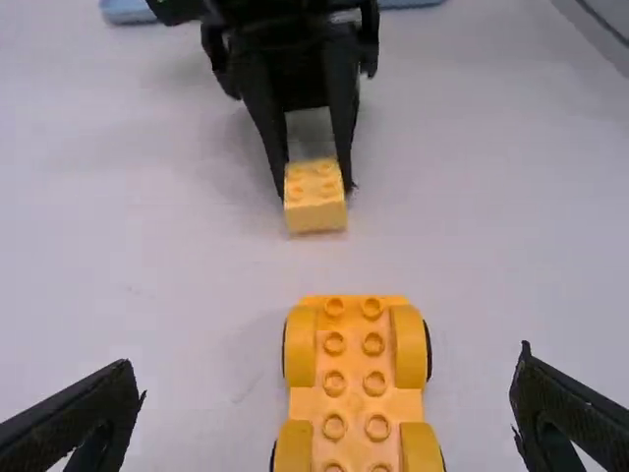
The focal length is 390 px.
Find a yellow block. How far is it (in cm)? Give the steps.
Position in the image: (315, 206)
Edge pixels: (308, 161), (318, 230)
Size in pixels = √((318 − 308)² + (230 − 161)²) = 70 px
Actual size ≈ 4.0 cm
Distance = focal length × actual size / size in pixels = 390 × 4.0 / 70 = 22.3 cm
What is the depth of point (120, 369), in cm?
8.7
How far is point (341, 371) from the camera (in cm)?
14.8
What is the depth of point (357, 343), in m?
0.16
